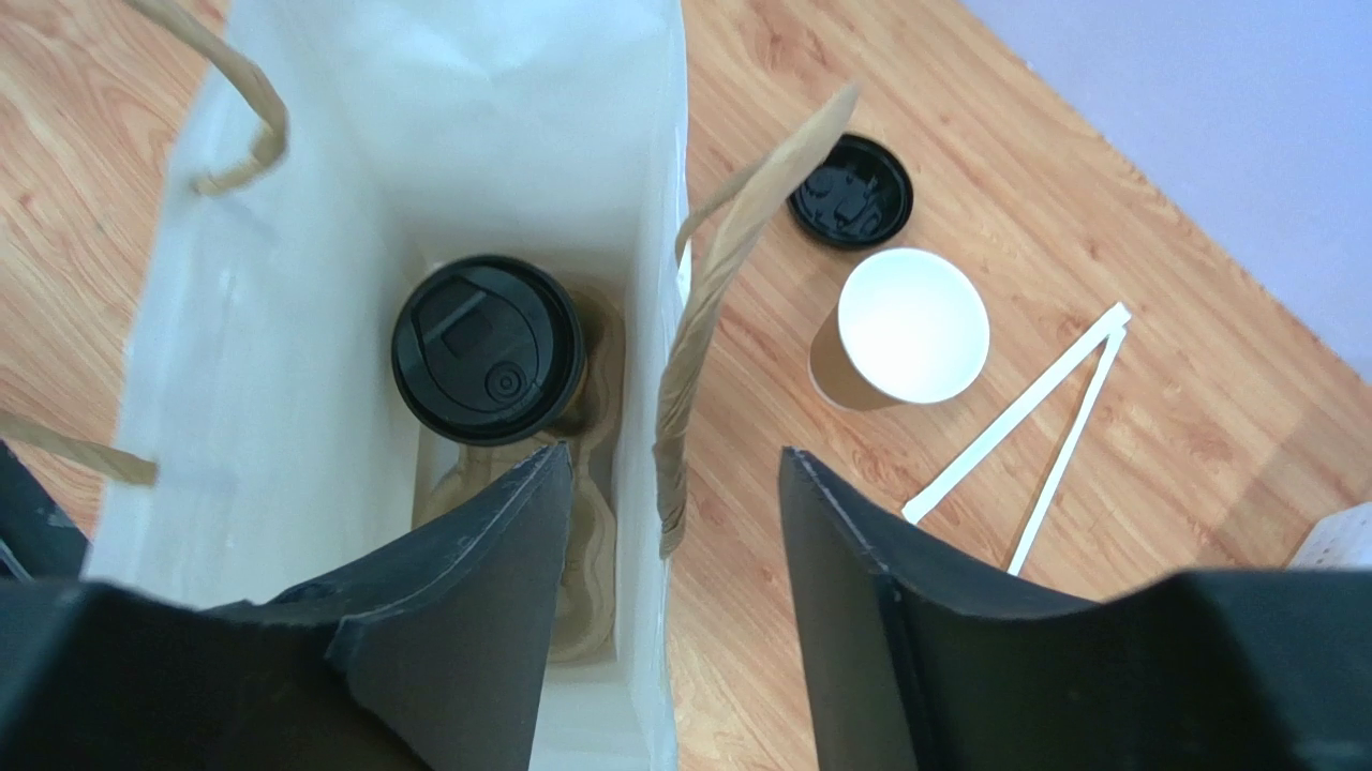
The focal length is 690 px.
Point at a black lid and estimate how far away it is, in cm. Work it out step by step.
Location: (488, 349)
Edges: (457, 261), (517, 441)
Size in the image = sqrt((517 - 457)^2 + (441 - 261)^2) = 190 px
Physical size ≈ 8.4 cm
Distance from the camera = focal length * physical size / size in the image = 690 * 8.4 / 190 = 30.5 cm
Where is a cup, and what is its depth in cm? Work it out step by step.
Location: (903, 338)
Edges: (899, 248), (899, 403)
Size in the image = 403 - 248 = 155 px
Physical size ≈ 8.9 cm
Distance from the camera = focal length * physical size / size in the image = 690 * 8.9 / 155 = 39.6 cm
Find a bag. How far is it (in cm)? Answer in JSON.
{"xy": [464, 124], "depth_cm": 25.2}
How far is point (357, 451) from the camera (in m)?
0.29
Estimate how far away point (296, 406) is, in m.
0.24
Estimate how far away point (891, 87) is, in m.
0.53
